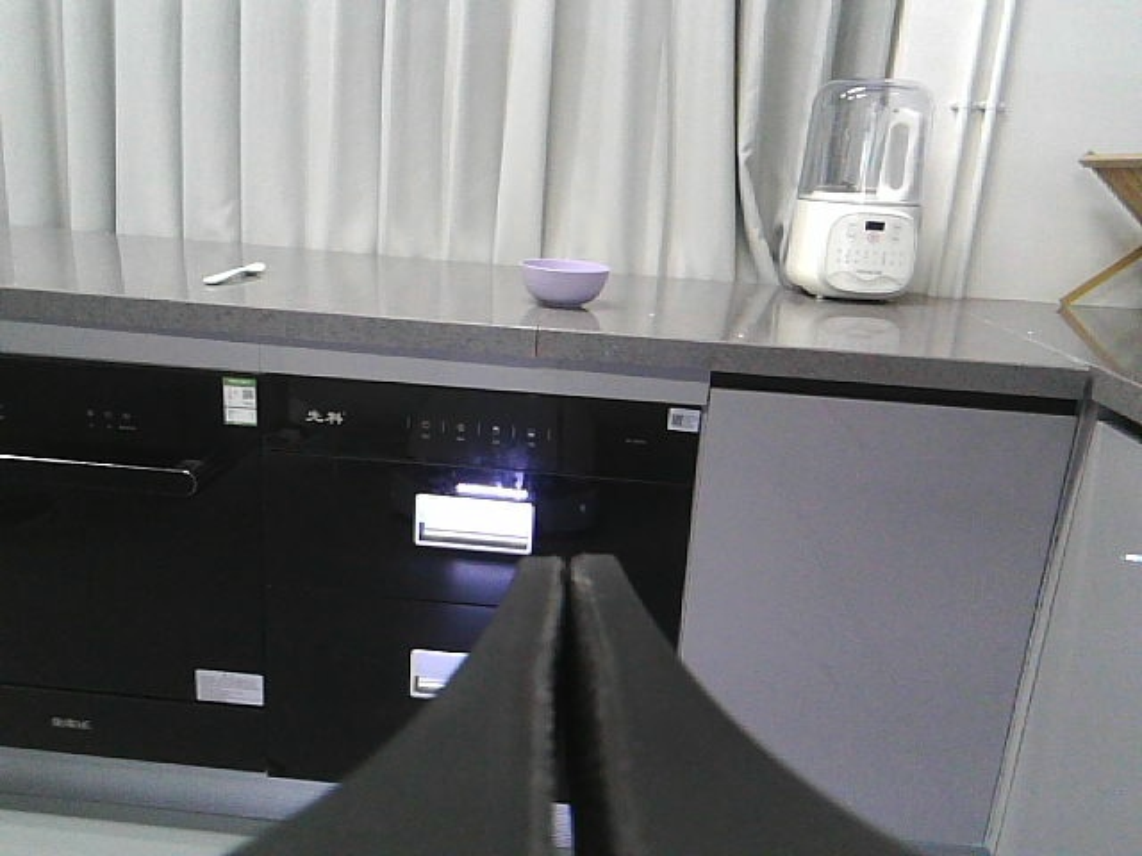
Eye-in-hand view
Question: How far away does the small lavender plastic bowl at (x=561, y=284) sit from the point where this was shot?
Answer: It's roughly 4.1ft from the lens.

Question: I need the actual distance from the white blender at (x=853, y=227) to the small lavender plastic bowl at (x=561, y=284), not the on-screen one.
Answer: Looks like 1.8ft.

Question: What's the distance to the white blender at (x=853, y=227) from the camera position?
Answer: Around 4.9ft.

